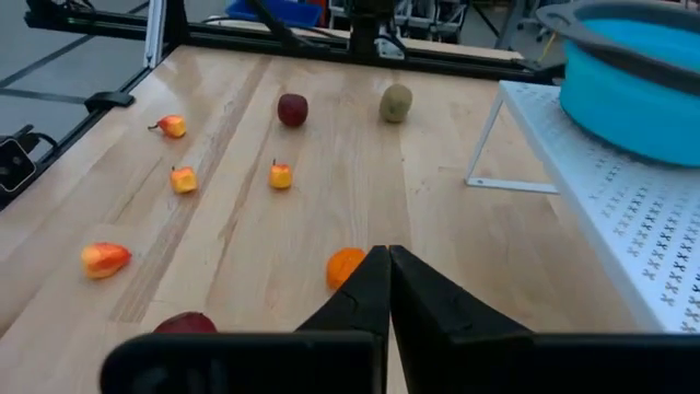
> Set the gripper width for the brown-green oval fruit located at (397, 99): how wide is it? (in cm) Number only.
4.5
> So how far away from us is the elongated red-yellow fruit located at (105, 256) in this picture? (in cm) Number only.
30.3
